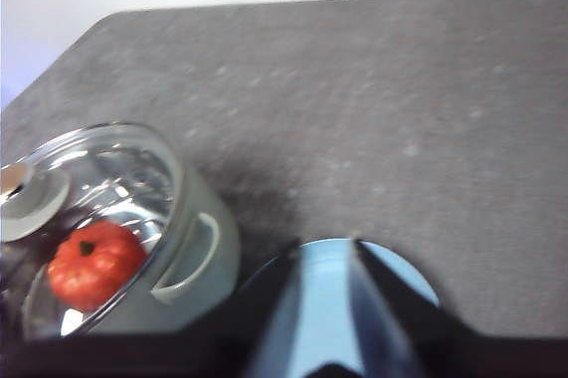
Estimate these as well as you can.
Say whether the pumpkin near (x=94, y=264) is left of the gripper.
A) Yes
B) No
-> A
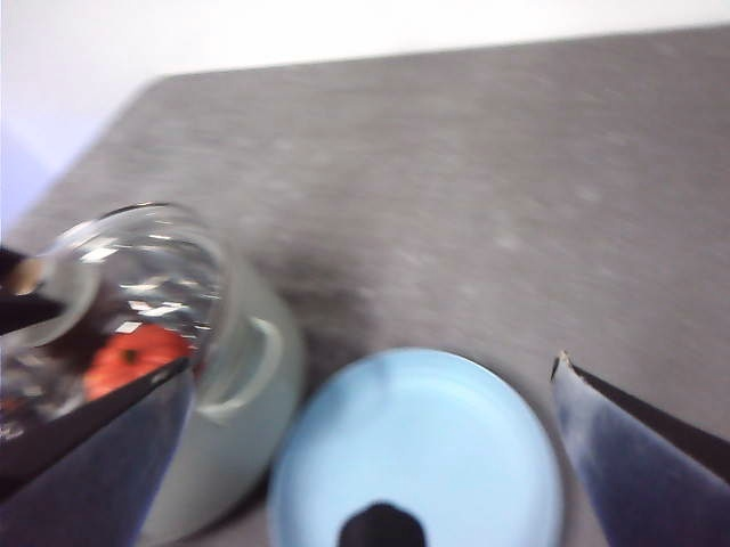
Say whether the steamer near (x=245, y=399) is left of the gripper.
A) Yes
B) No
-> A
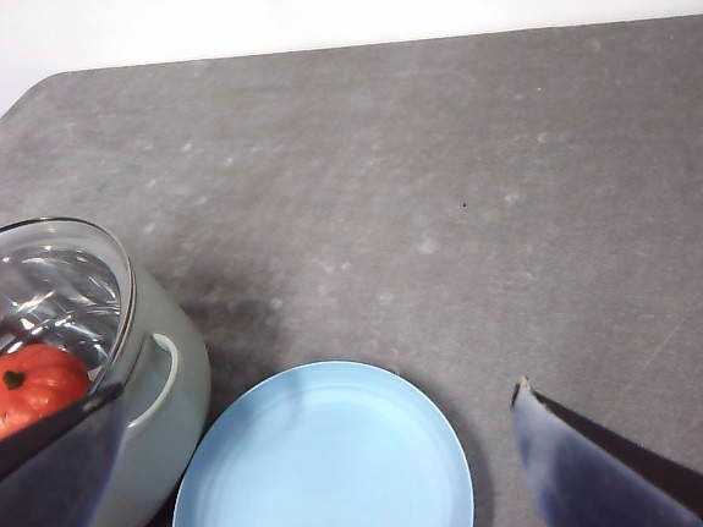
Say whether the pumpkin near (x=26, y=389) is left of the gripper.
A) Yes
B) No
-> A
